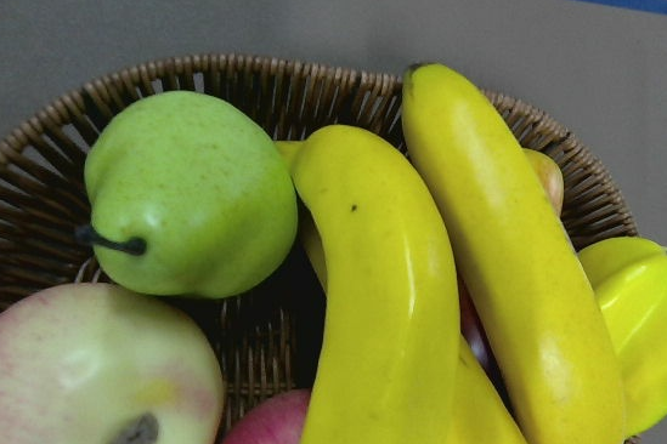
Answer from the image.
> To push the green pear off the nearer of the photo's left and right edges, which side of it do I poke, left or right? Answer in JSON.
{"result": "right"}
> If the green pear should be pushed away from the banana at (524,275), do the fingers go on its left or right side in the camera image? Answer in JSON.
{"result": "right"}
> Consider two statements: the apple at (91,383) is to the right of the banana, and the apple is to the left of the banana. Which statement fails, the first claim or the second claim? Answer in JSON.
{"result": "the first claim"}
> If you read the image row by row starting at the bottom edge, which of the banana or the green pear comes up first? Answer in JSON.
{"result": "the banana"}
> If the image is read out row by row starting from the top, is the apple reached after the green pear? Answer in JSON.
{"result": "yes"}
